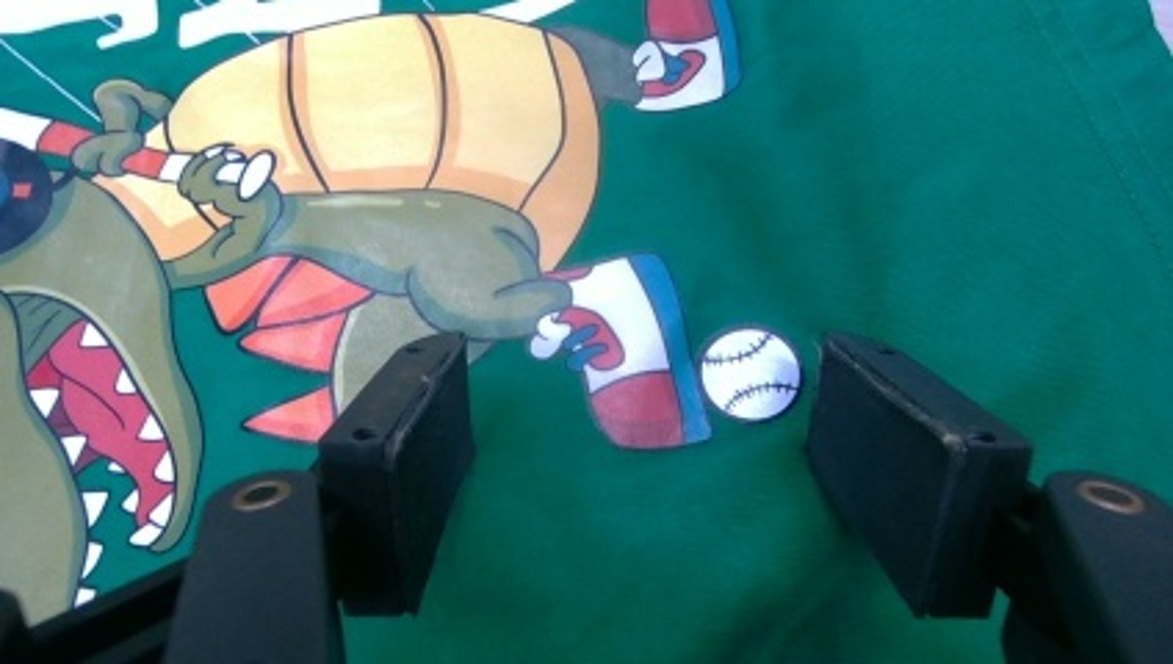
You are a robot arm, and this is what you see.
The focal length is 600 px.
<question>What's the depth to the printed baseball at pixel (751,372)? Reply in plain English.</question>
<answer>Approximately 11 cm.</answer>
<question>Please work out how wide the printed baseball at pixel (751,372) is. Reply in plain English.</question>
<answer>I'd say 2 cm.</answer>
